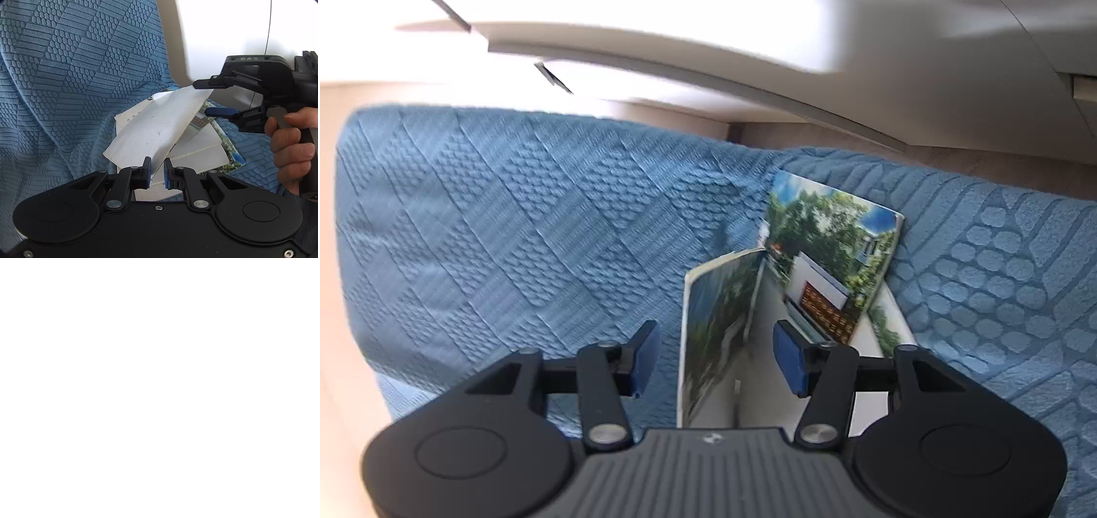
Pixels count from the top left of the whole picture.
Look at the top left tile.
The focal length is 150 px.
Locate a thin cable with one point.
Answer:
[269, 30]

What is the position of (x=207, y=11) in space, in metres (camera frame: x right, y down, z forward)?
(0.131, -0.304, 0.291)

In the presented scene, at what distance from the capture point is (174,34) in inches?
16.62

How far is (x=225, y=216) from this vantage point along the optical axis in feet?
0.157

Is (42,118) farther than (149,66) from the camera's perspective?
No

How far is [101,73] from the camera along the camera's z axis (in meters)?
0.315

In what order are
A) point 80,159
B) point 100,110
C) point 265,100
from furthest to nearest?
point 100,110 → point 80,159 → point 265,100

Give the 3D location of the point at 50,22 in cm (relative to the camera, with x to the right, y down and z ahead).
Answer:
(-21.2, -20.5, 17.9)

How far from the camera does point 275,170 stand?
18.1 centimetres

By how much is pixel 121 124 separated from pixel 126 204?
0.287 metres

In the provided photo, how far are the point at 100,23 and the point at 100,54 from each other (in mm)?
75

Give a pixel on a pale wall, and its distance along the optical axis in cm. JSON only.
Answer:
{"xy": [218, 30], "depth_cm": 31.0}

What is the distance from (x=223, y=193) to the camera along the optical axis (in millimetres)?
65

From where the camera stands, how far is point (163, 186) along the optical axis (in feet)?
0.738

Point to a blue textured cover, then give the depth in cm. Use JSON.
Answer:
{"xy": [69, 79], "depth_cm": 26.9}

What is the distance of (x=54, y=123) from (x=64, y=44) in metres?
0.175

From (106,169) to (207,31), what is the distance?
1.391 ft

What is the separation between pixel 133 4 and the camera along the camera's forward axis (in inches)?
10.56

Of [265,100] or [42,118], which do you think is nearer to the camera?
[265,100]

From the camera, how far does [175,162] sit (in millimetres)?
247
